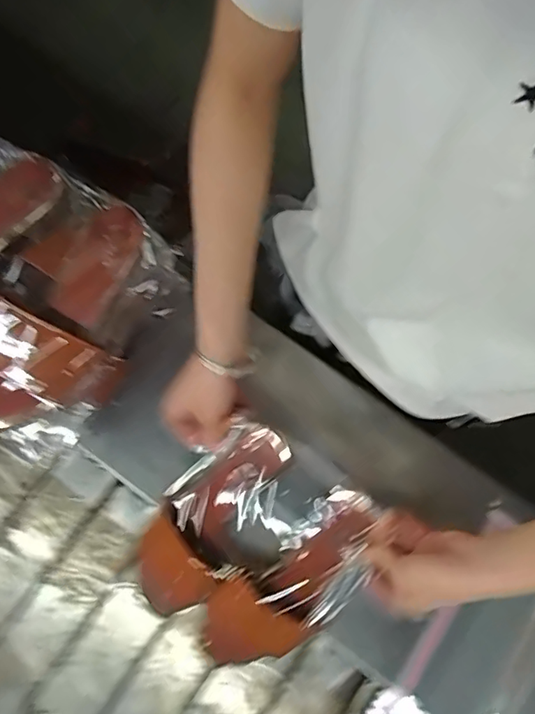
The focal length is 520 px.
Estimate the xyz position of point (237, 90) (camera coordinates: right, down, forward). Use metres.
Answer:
(-0.022, -0.191, 0.369)

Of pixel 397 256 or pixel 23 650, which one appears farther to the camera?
pixel 23 650

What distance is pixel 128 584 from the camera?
1.813 ft

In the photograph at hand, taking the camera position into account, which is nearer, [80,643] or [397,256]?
[397,256]

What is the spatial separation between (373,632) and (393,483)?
0.164 m

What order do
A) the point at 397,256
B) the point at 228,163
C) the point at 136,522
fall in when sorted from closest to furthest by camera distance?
the point at 397,256 < the point at 228,163 < the point at 136,522

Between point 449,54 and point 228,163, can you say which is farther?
point 228,163

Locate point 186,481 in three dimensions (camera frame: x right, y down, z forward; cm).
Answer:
(-8.0, 12.2, 50.7)

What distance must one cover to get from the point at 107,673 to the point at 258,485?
265 millimetres

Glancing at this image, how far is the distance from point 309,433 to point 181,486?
195mm

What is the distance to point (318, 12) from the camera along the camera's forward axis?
0.817 ft

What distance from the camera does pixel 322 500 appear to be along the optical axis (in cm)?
47.2

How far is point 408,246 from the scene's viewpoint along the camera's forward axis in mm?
322

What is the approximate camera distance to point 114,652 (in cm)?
53.2

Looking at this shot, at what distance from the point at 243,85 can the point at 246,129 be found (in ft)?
0.103

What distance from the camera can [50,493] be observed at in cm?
57.1

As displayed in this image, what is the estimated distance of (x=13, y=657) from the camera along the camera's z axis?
0.531 meters

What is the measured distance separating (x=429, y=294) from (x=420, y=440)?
0.334 metres

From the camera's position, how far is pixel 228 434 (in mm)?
499

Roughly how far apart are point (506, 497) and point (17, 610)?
531mm

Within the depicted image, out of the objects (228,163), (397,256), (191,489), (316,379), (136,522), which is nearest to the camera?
(397,256)

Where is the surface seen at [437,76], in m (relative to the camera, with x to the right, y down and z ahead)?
(0.075, -0.124, 0.227)

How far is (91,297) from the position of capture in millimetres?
463
